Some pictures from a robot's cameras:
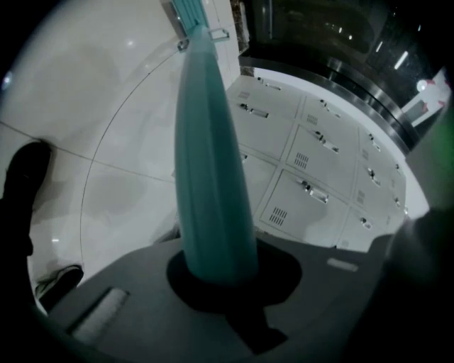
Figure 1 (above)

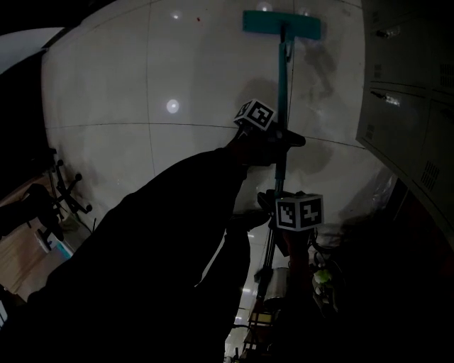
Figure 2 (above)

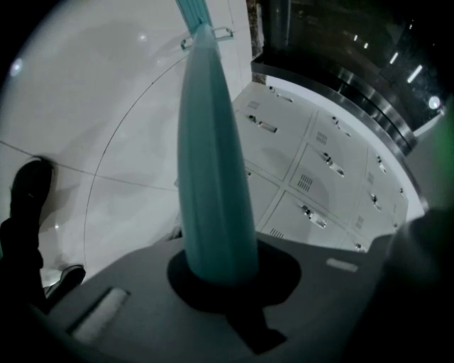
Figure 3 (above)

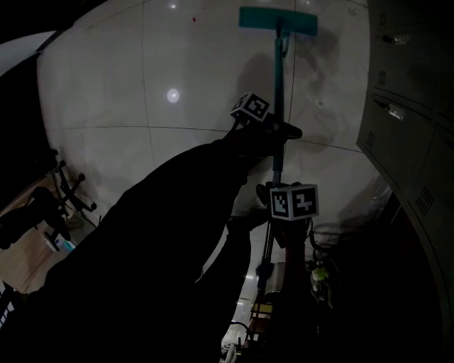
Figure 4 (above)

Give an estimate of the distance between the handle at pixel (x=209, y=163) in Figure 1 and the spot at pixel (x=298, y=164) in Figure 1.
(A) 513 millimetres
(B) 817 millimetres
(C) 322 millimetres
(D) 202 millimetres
(A)

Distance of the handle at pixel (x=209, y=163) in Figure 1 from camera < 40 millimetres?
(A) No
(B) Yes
(A)

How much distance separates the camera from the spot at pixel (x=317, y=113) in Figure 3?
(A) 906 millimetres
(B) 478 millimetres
(B)

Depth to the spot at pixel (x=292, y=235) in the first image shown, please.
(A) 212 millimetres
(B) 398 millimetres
(B)

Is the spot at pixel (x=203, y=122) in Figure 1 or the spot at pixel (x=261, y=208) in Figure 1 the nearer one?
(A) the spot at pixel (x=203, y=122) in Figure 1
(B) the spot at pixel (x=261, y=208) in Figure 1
(A)

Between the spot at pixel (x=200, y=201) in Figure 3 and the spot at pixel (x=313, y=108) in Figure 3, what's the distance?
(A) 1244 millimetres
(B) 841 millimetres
(B)

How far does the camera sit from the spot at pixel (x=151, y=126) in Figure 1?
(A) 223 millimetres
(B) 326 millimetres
(B)

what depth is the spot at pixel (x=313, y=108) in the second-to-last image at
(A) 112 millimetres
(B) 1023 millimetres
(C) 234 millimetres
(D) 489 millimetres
(D)

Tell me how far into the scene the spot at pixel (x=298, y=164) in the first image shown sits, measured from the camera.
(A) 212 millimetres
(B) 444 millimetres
(B)

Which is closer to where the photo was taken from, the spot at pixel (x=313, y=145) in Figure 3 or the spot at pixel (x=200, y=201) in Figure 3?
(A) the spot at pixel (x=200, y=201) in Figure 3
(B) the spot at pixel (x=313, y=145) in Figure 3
(A)

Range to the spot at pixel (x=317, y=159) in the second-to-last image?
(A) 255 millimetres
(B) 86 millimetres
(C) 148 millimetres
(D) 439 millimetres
(D)

